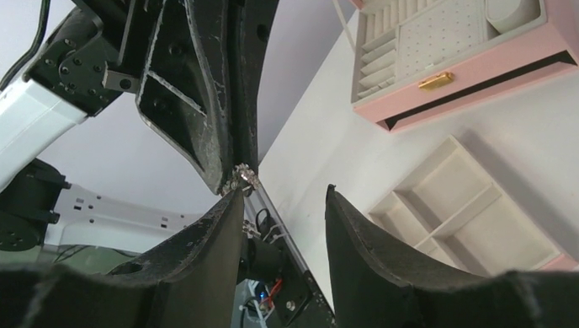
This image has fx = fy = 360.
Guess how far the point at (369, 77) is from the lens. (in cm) 47.2 centimeters or so.
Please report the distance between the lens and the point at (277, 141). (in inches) The depth is 30.2 inches.
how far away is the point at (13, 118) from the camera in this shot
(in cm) It's roughly 29.5 centimeters from the lens.
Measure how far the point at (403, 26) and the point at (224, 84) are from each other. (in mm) Somewhere around 374 millimeters.
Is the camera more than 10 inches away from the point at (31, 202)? yes
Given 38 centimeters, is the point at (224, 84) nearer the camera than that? yes
